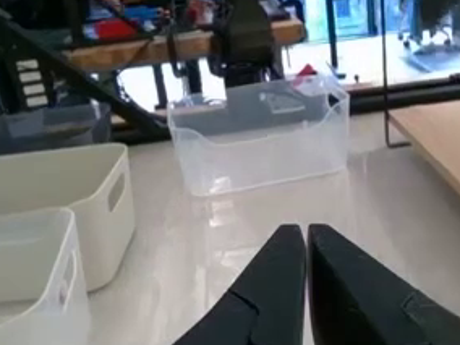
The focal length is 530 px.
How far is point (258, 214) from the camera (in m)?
0.531
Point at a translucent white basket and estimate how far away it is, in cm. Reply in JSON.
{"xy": [284, 149], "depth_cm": 58.1}
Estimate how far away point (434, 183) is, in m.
0.543
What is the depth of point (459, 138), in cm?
53.6
